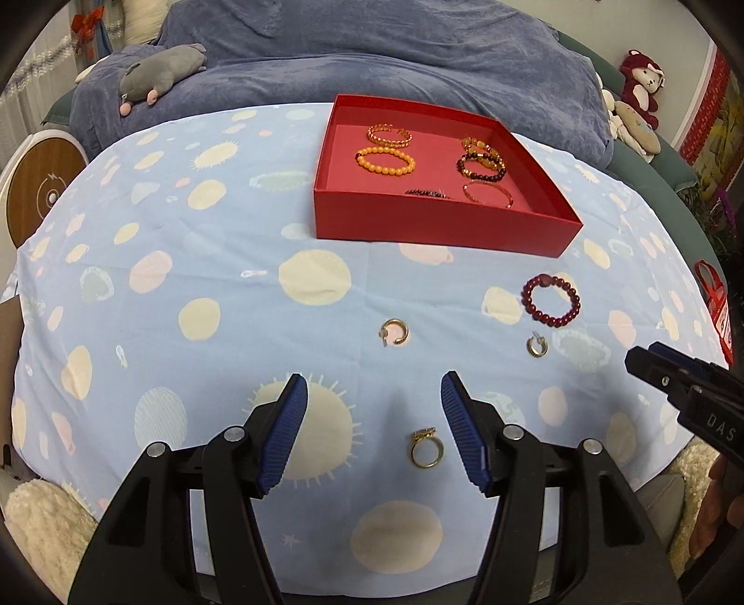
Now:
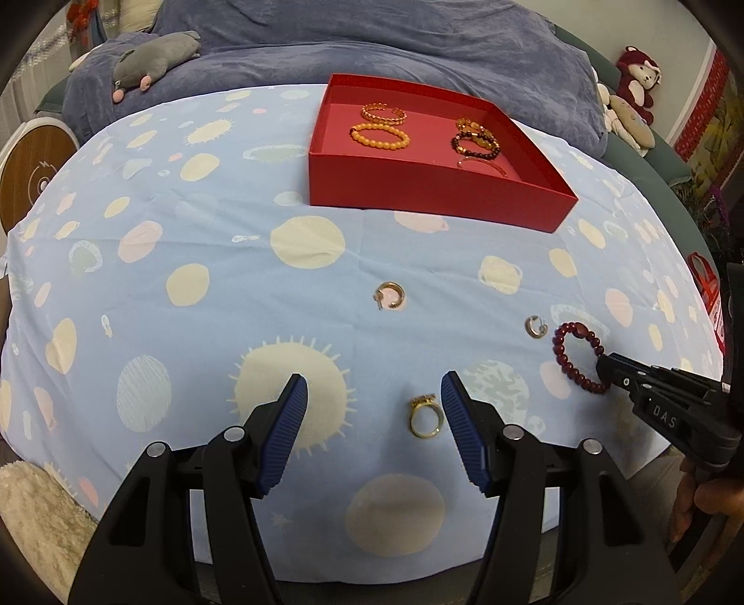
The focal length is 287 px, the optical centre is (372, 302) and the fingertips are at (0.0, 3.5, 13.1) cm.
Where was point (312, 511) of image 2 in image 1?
[320, 534]
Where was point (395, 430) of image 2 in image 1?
[398, 461]
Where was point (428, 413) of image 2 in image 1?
[428, 445]
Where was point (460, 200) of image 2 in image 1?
[465, 232]
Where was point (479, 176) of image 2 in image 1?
[486, 208]
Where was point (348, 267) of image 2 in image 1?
[354, 304]
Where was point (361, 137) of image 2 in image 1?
[367, 162]
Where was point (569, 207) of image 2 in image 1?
[575, 233]
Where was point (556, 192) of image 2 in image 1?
[562, 220]
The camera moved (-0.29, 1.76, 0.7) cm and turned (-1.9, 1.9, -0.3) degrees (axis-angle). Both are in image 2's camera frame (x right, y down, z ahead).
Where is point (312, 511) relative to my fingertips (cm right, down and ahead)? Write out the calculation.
Same point in image 1: (320, 534)
Lens distortion: too large to triangulate
Depth ≈ 11.1 cm
Right of the camera ≈ -2.9 cm
Down from the camera ≈ 10.3 cm
From the fingertips = (right, down, depth) - fingertips = (-2.9, 10.3, 11.1) - (0.0, 3.5, 13.1) = (-2.9, 6.8, -2.0) cm
Between the fingers? no
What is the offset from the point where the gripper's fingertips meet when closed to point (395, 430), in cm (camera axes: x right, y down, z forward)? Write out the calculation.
Same point in image 1: (398, 461)
Lens distortion: too large to triangulate
Depth ≈ 13.9 cm
Right of the camera ≈ 1.2 cm
Down from the camera ≈ 6.7 cm
From the fingertips = (right, down, depth) - fingertips = (1.2, 6.7, 13.9) - (0.0, 3.5, 13.1) = (1.2, 3.2, 0.8) cm
Between the fingers? no
